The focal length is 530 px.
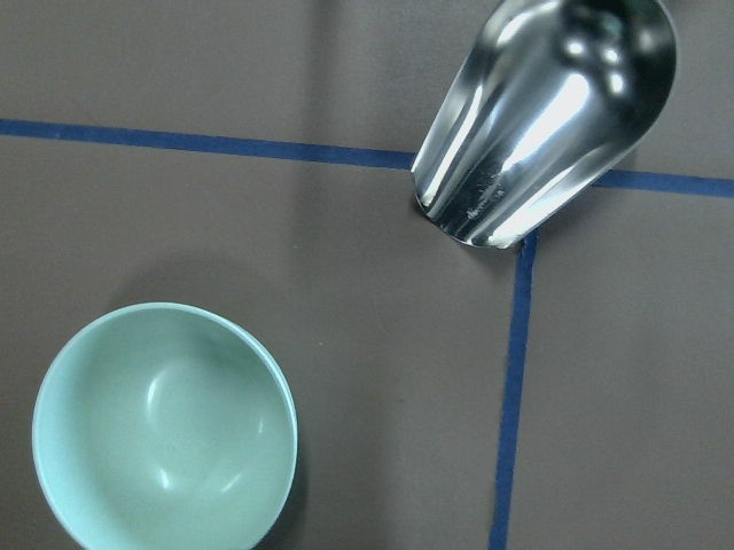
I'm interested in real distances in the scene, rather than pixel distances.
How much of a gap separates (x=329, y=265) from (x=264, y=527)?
0.14 m

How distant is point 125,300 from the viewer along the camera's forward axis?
325 millimetres

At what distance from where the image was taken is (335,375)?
0.31 meters

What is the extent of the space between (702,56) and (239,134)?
10.50 inches

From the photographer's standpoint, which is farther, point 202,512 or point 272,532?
point 272,532

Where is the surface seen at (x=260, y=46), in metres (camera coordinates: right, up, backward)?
(-0.063, 0.134, -0.313)

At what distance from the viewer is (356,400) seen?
12.32 inches

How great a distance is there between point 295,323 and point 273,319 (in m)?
0.01

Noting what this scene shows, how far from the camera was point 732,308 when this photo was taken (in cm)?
29.4

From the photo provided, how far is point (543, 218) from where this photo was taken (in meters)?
0.28

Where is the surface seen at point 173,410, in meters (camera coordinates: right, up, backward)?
(-0.115, -0.082, -0.314)

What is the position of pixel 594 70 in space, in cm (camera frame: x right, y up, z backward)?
(11.6, 10.4, -27.0)

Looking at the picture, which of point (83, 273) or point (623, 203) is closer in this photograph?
point (623, 203)

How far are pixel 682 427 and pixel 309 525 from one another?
223 millimetres

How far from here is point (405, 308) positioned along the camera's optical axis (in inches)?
12.18

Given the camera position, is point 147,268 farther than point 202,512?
Yes

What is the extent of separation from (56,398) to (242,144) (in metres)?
0.17

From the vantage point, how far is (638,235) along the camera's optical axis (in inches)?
11.71

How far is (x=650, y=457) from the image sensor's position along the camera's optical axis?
0.30 m

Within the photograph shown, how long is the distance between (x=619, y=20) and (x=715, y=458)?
0.804 ft

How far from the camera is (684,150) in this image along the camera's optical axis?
29.5cm
